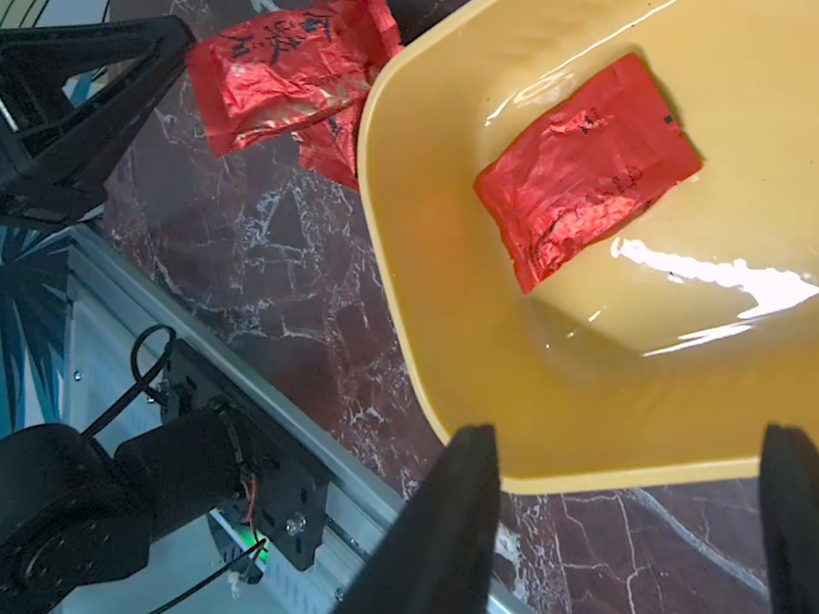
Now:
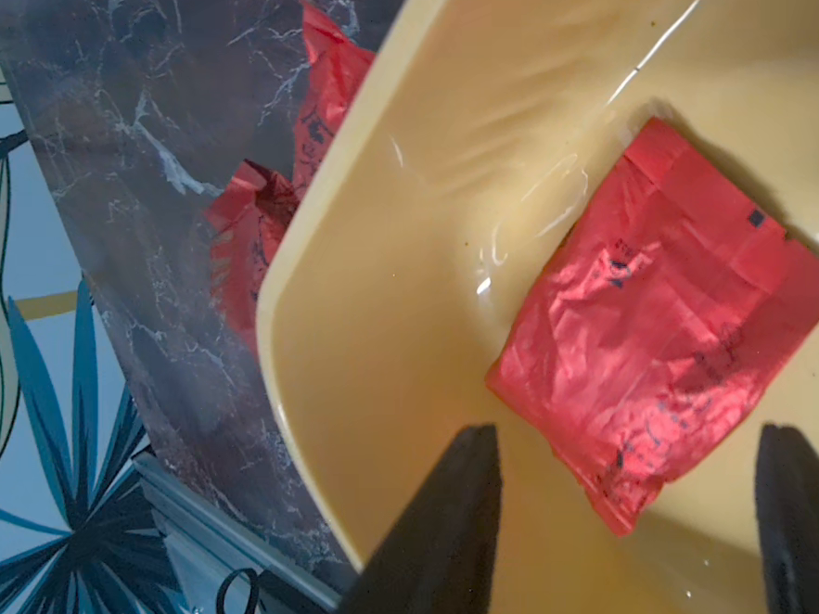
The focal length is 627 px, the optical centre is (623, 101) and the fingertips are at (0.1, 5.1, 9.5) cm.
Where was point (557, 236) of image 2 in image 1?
[550, 107]
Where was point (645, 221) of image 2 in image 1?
[610, 103]
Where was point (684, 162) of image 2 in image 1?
[641, 81]
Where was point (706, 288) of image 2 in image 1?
[630, 146]
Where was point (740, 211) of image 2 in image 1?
[661, 114]
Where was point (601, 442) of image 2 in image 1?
[544, 215]
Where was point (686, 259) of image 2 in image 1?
[625, 129]
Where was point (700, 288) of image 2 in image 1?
[627, 145]
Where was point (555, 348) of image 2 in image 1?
[537, 155]
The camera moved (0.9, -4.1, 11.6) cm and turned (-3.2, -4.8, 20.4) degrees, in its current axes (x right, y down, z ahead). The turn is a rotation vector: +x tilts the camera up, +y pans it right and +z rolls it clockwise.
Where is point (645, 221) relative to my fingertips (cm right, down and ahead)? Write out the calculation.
Match in image 1: (610, 103)
Lens distortion: small
With the camera's turn undone = (610, 103) rotated by (3.2, 4.8, -20.4) degrees = (657, 64)
Parallax in y = 64 - 221 = -157 px
Pixels from centre = 64 - 101 = -37 px
Depth = (focal length · move down - pixels from centre · move ahead) / parallax = (627 · (-4.1) - (-37) · 11.6) / (-157) = (-2570.7 - (-429.2)) / (-157) = -2141.5 / (-157) = 13.6 cm
Right of the camera ≈ 0.5 cm
Down from the camera ≈ 2.4 cm
From the fingertips = (right, down, depth) - fingertips = (0.5, 2.4, 13.6) - (0.1, 5.1, 9.5) = (0.4, -2.7, 4.1) cm
Would closing now pinch that exact spot? no
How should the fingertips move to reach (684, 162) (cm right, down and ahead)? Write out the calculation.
Match in image 1: (641, 81)
Lens distortion: small
With the camera's turn undone = (641, 81) rotated by (3.2, 4.8, -20.4) degrees = (678, 32)
Parallax in y = 32 - 162 = -130 px
Pixels from centre = 32 - 101 = -69 px
Depth = (focal length · move down - pixels from centre · move ahead) / parallax = (627 · (-4.1) - (-69) · 11.6) / (-130) = (-2570.7 - (-800.4)) / (-130) = -1770.3 / (-130) = 13.6 cm
Right of the camera = (x - centre x) · depth / focal length = (684 - 623) · 13.6 / 627 = 1.3 cm
Down from the camera = (y - centre y) · depth / focal length = (162 - 101) · 13.6 / 627 = 1.3 cm
From the fingertips = (right, down, depth) - fingertips = (1.3, 1.3, 13.6) - (0.1, 5.1, 9.5) = (1.2, -3.8, 4.1) cm
Would closing now pinch that exact spot? no
